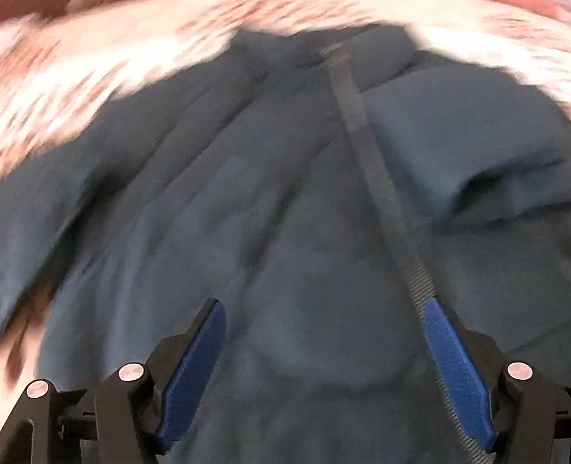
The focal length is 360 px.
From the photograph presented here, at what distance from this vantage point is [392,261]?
0.721 feet

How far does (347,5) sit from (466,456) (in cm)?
67.1

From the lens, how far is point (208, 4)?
0.569 metres

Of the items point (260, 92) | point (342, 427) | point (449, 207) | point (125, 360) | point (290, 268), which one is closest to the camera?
point (342, 427)

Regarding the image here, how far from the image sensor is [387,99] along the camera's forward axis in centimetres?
30.6

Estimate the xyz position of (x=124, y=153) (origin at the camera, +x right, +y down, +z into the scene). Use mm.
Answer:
(-138, -65, 273)

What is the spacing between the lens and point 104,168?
0.249 m

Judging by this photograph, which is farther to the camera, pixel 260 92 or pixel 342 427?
pixel 260 92

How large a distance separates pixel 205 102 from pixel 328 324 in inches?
9.43

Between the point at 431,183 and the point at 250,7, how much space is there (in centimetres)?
50.5

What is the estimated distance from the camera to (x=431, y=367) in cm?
17.8

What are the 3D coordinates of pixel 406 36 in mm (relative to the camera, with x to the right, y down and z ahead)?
(151, -253, 385)

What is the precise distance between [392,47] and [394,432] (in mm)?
402

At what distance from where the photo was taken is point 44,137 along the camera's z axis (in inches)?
13.64

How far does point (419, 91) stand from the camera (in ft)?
0.987

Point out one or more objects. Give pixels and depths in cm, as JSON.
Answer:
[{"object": "dark blue quilted jacket", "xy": [272, 205], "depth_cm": 24.6}]

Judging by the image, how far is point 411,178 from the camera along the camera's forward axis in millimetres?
271

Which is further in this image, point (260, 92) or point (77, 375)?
point (260, 92)
